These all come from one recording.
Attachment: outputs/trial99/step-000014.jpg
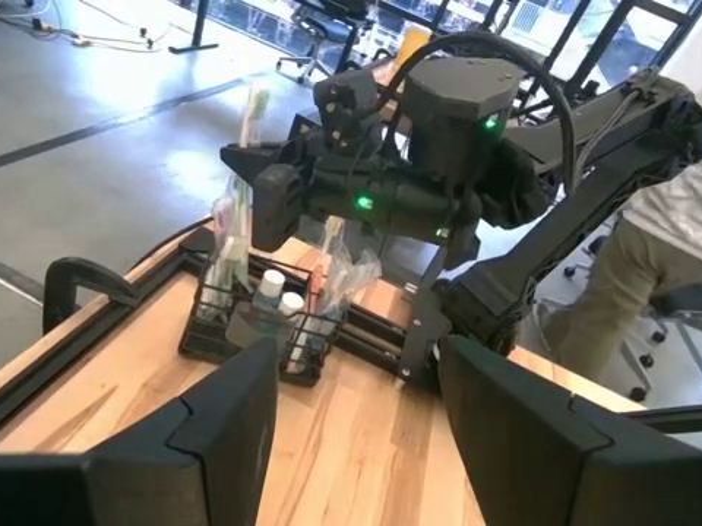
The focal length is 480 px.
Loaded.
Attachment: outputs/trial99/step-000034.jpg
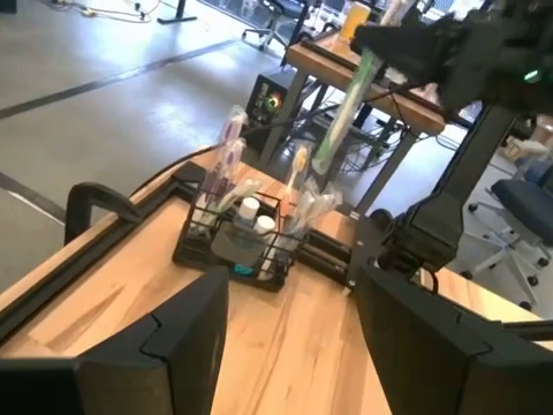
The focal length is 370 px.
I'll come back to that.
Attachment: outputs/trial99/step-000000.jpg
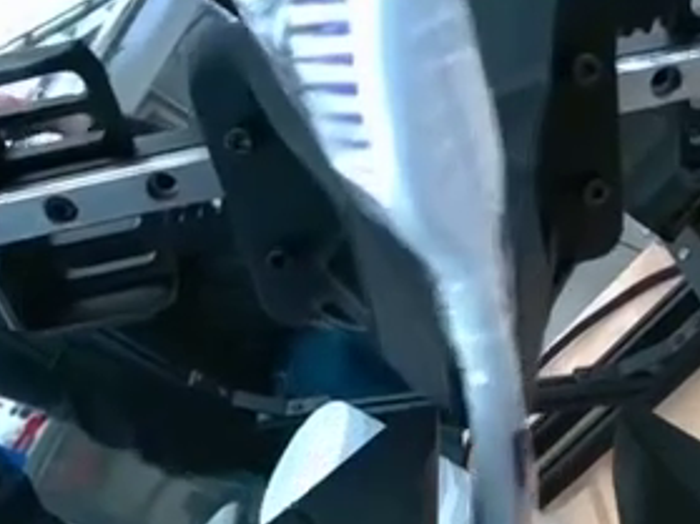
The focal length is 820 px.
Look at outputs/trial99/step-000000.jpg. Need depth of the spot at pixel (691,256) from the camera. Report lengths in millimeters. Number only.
622
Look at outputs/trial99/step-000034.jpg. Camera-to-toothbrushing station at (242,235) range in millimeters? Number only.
449
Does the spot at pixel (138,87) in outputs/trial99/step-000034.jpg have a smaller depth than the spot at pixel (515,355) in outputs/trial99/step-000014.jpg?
No.
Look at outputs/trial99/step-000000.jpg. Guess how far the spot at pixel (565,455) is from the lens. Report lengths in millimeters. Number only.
653
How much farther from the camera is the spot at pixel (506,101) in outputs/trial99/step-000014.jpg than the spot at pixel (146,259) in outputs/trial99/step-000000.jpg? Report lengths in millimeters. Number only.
109
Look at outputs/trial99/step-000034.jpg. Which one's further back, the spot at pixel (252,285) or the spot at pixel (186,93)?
spot at pixel (186,93)
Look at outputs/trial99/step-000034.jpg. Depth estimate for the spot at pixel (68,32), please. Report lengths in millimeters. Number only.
2958
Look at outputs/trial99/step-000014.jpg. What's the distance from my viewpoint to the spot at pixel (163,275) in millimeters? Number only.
558
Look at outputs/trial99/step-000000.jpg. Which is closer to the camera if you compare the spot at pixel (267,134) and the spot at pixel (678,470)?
spot at pixel (678,470)
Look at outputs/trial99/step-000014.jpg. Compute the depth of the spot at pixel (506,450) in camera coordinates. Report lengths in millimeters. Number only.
78
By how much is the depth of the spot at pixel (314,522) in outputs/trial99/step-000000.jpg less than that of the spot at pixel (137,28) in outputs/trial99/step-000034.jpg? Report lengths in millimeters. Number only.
3533
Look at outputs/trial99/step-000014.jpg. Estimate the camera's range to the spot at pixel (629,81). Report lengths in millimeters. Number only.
448
